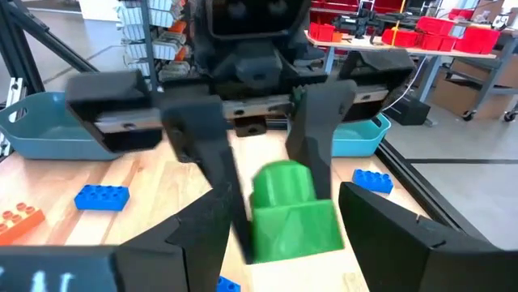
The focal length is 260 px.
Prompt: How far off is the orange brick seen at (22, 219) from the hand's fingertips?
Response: Close to 380 millimeters.

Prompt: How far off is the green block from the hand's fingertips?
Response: Close to 22 millimeters.

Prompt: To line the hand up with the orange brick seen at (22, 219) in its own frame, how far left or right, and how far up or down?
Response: It's 307 millimeters left and 140 millimeters down in the gripper's frame.

